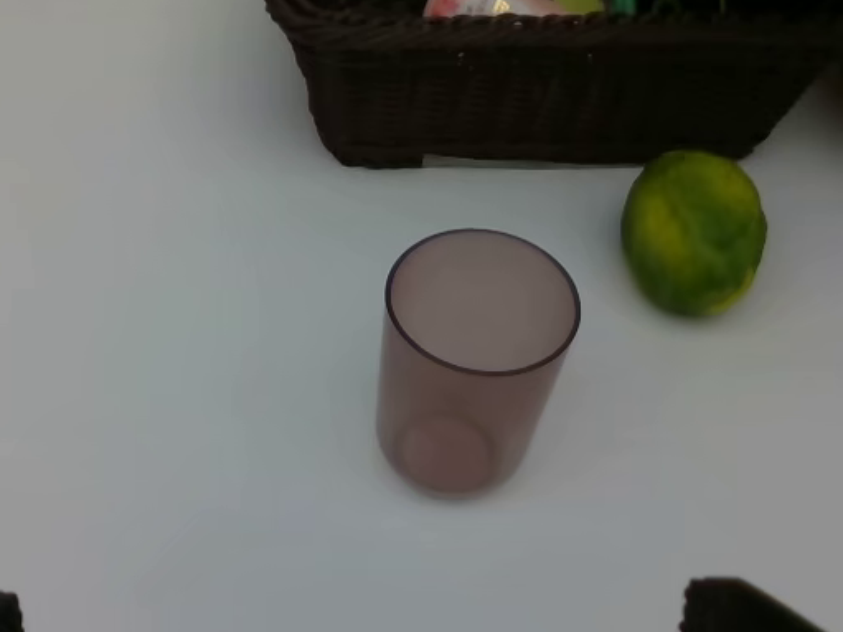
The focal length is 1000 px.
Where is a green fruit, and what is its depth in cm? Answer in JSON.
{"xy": [695, 220], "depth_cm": 43.0}
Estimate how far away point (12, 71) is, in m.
0.575
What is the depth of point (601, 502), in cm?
40.8
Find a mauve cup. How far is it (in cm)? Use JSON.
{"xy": [482, 322], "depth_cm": 36.9}
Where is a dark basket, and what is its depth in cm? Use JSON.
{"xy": [596, 88], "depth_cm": 47.5}
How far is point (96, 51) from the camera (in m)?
0.589
